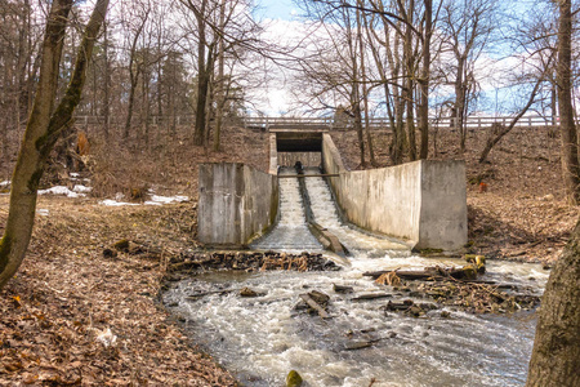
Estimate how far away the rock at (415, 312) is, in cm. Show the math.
Endpoints: (408, 309), (424, 314)
Actual span ≈ 25.0 cm
Span in pixels = √((424 - 408)² + (314 - 309)²) = 17 px
Focal length ≈ 380 px
Distance = focal length × actual span / span in pixels = 380 × 25.0 / 17 = 558.8 cm
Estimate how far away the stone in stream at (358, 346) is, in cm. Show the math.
Endpoints: (344, 347), (372, 344)
Actual span ≈ 33.0 cm
Span in pixels = √((372 - 344)² + (347 - 344)²) = 28 px
Distance = focal length × actual span / span in pixels = 380 × 33.0 / 28 = 447.9 cm
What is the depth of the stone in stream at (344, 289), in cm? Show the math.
Endpoints: (332, 287), (353, 290)
Actual span ≈ 36.5 cm
Span in pixels = √((353 - 332)² + (290 - 287)²) = 21 px
Distance = focal length × actual span / span in pixels = 380 × 36.5 / 21 = 660.5 cm
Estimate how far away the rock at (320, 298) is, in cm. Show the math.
Endpoints: (308, 292), (328, 304)
Actual span ≈ 38.4 cm
Span in pixels = √((328 - 308)² + (304 - 292)²) = 23 px
Distance = focal length × actual span / span in pixels = 380 × 38.4 / 23 = 634.4 cm
